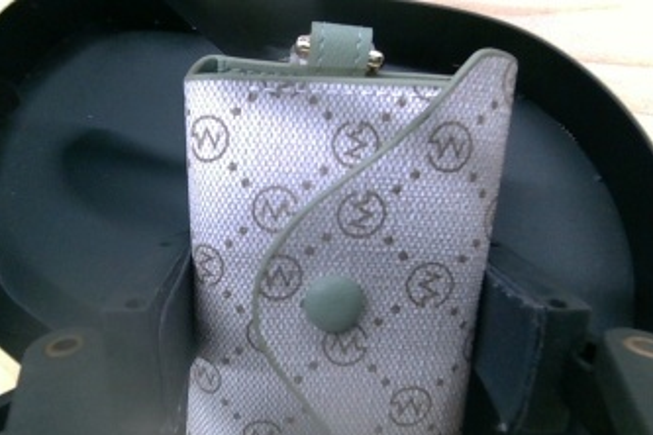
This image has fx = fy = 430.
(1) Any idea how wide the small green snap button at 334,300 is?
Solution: 1.1 cm
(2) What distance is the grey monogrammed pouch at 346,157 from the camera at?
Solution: 7.3 cm
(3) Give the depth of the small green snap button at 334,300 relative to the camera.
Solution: 7.7 cm
